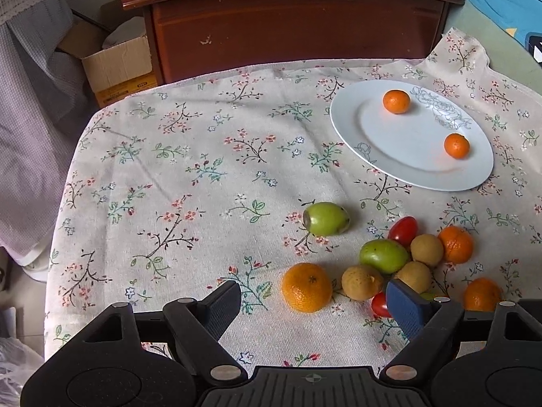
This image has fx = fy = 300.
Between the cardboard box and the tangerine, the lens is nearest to the tangerine.
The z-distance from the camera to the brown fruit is 196 mm.
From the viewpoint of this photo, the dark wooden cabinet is 345 mm away.
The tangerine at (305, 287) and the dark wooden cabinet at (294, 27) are 335 mm apart.
